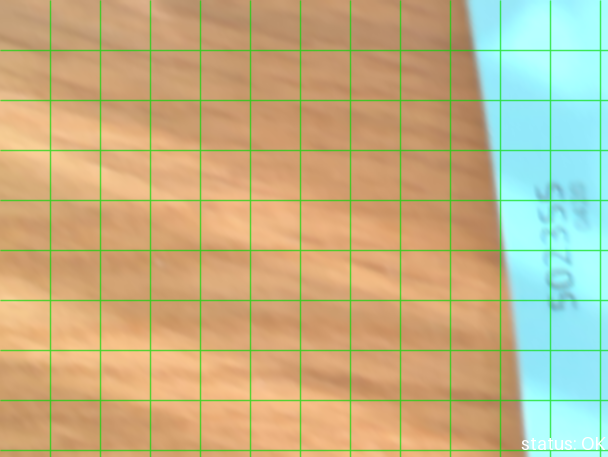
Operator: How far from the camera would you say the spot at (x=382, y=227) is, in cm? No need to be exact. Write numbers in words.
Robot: Fourteen centimetres
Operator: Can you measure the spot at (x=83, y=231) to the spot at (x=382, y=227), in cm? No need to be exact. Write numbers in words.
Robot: Four centimetres
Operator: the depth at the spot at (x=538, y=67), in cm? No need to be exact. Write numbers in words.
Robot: Fourteen centimetres
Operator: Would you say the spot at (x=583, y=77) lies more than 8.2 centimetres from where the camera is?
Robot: Yep
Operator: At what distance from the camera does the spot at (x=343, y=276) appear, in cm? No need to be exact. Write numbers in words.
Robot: Fifteen centimetres
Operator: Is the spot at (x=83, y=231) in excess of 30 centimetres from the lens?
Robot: Nope
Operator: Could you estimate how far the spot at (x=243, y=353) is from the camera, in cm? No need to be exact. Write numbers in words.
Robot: Fifteen centimetres
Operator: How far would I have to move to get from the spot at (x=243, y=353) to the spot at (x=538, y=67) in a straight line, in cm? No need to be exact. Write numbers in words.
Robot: Five centimetres
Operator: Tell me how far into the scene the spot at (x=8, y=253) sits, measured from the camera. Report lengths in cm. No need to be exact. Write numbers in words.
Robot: Fifteen centimetres
